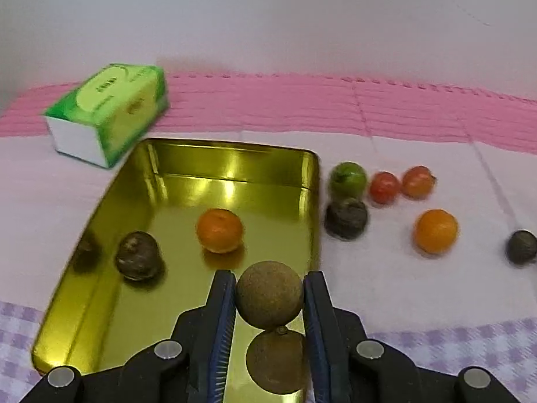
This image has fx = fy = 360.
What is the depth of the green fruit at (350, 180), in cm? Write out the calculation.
Physical span ≈ 3.6 cm
Opposite edges: (329, 182), (367, 180)
Apparent span = √((367 - 329)² + (182 - 180)²) = 38 px
Depth = focal length · physical span / apparent span = 360 · 3.6 / 38 = 34.1 cm
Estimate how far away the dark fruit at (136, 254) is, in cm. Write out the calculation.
Physical span ≈ 3.8 cm
Opposite edges: (129, 233), (145, 280)
Apparent span = √((145 - 129)² + (280 - 233)²) = 50 px
Depth = focal length · physical span / apparent span = 360 · 3.8 / 50 = 27.4 cm
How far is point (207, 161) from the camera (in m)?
0.339
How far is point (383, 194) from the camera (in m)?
0.326
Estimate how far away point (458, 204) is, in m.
0.338
